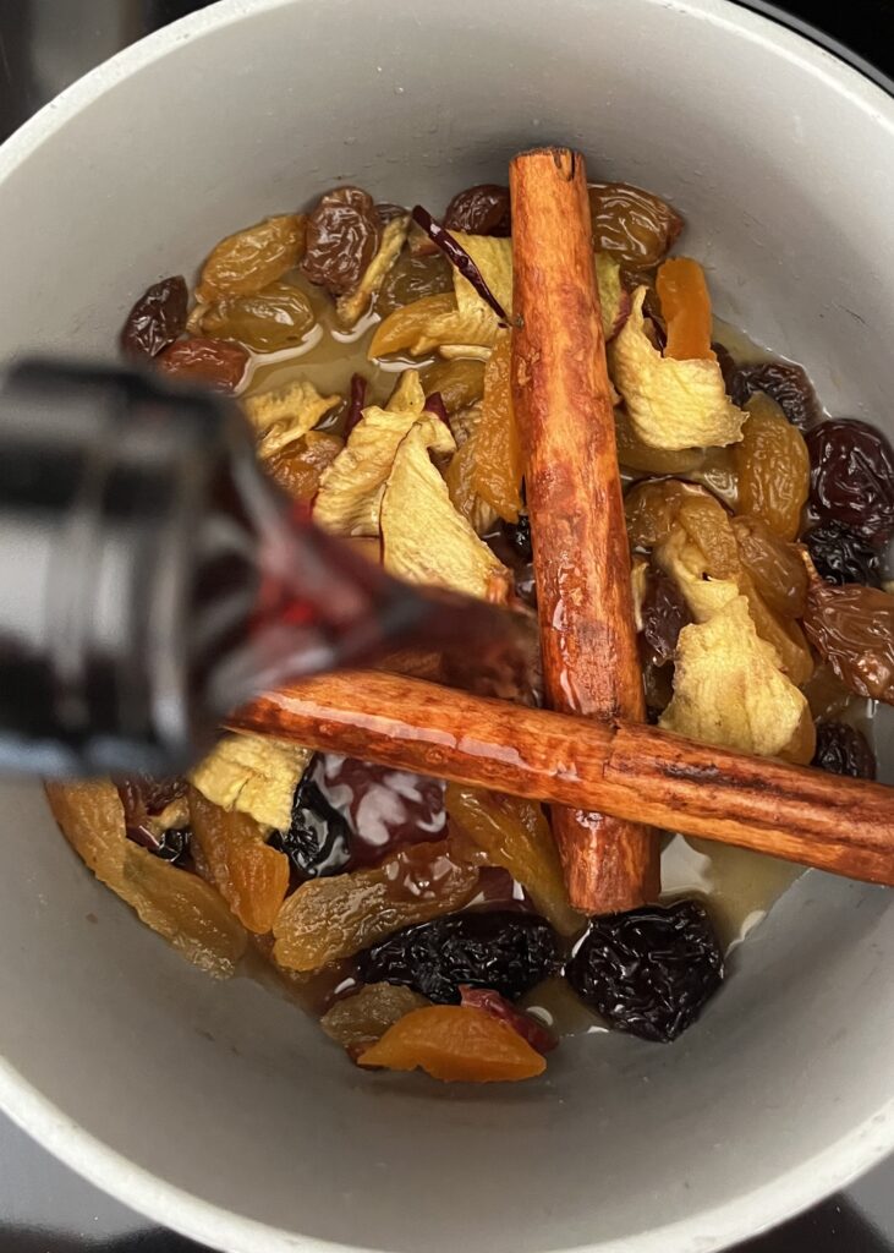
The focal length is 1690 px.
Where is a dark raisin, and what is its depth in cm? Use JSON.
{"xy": [466, 955], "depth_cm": 22.6}
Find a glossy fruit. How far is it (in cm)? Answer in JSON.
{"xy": [371, 906], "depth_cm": 22.9}
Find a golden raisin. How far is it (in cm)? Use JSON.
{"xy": [773, 468], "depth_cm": 24.0}
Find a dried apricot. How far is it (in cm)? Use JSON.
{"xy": [455, 1048], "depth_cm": 21.9}
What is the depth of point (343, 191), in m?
0.240
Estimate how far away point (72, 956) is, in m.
0.218
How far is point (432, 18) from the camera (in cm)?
21.3
